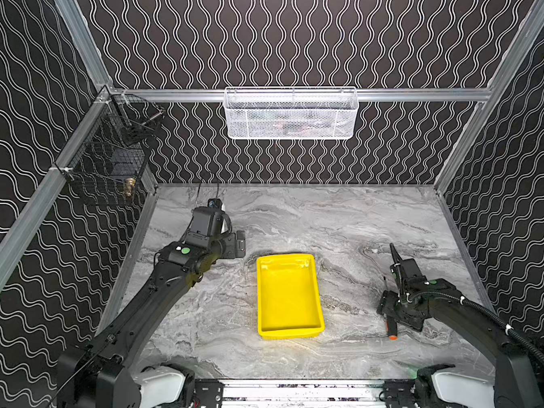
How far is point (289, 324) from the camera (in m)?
0.869
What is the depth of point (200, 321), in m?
0.887
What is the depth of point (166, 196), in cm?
119.9
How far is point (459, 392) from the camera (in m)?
0.578
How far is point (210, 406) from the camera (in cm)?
74.3
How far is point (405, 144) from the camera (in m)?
1.125
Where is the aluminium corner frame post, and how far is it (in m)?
(468, 140), 1.067 m
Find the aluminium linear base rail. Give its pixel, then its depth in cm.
(241, 400), 76.9 cm
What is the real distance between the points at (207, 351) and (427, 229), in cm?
84.5
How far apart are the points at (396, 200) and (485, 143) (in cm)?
34.0
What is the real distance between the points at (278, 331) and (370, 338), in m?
0.268
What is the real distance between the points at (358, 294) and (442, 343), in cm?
25.7
